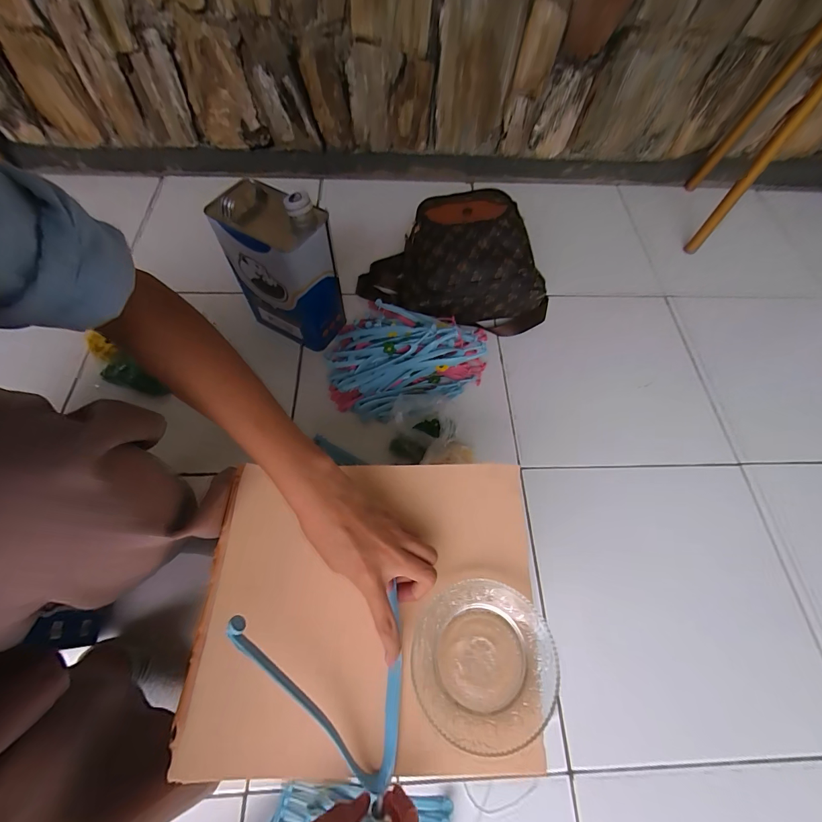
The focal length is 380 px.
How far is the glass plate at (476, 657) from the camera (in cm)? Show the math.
Edges: (485, 578), (485, 756)
Physical span: about 14.5 cm
Span in the image = 756 - 578 = 178 px
Distance = focal length * physical span / span in the image = 380 * 14.5 / 178 = 31.0 cm
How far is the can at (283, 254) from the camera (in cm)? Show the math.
Edges: (243, 179), (325, 347)
Physical span: about 32.7 cm
Span in the image = sqrt((325 - 243)^2 + (347 - 179)^2) = 187 px
Distance = focal length * physical span / span in the image = 380 * 32.7 / 187 = 66.4 cm
